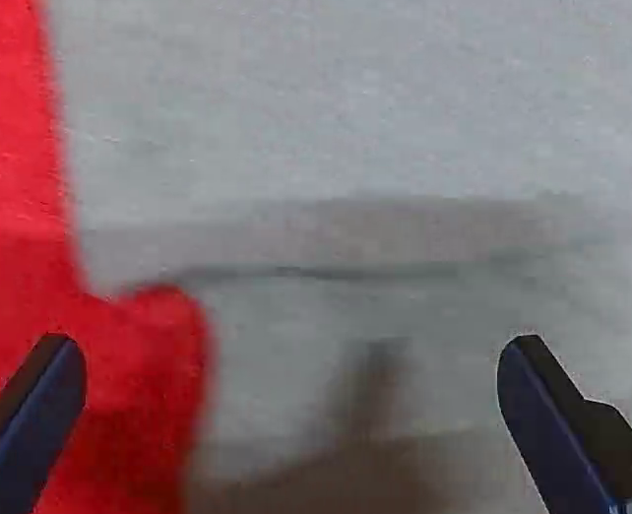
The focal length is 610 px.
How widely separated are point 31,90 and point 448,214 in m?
0.14

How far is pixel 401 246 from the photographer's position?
17.6 cm

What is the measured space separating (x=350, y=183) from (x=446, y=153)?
32 millimetres

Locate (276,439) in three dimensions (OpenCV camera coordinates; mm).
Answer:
(-11, 53, 171)

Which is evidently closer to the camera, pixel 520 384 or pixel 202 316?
pixel 520 384

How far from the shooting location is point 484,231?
180 millimetres

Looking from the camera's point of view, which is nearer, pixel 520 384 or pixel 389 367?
pixel 520 384

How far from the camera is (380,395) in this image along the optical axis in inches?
6.75

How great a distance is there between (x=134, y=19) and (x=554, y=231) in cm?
15.4

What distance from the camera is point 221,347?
6.85 inches

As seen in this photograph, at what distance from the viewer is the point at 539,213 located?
18.3 cm

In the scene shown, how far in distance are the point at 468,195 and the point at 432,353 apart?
4.9 cm

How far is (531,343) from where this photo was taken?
113 mm

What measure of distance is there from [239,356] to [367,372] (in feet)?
0.12

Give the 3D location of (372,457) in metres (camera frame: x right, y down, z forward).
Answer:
(0.017, 0.059, 0.170)

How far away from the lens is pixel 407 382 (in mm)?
172

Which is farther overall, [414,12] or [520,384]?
[414,12]

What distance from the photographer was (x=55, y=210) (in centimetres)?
17.8

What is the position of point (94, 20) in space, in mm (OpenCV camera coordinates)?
(-75, -79, 184)

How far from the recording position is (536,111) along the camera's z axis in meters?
0.19

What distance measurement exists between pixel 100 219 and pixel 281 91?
6.9cm
